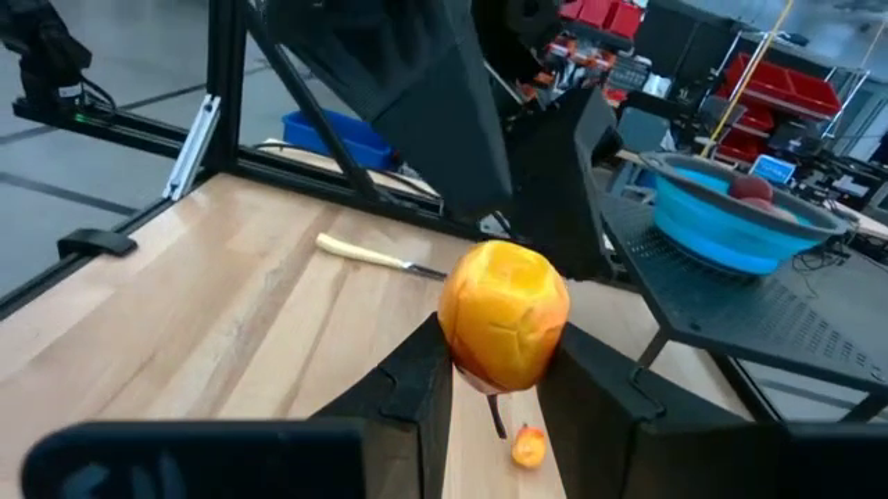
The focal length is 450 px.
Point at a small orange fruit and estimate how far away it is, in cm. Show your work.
Position in the image: (529, 448)
Edges: (524, 465), (534, 428)
Size in pixels = sqrt((534 - 524)^2 + (465 - 428)^2) = 38 px
Actual size ≈ 3.0 cm
Depth = focal length * actual size / size in pixels = 450 * 3.0 / 38 = 35.5 cm
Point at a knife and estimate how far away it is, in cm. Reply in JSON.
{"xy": [328, 243], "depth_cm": 54.9}
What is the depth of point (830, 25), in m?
4.361
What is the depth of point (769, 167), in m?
2.430
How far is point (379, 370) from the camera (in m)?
0.073
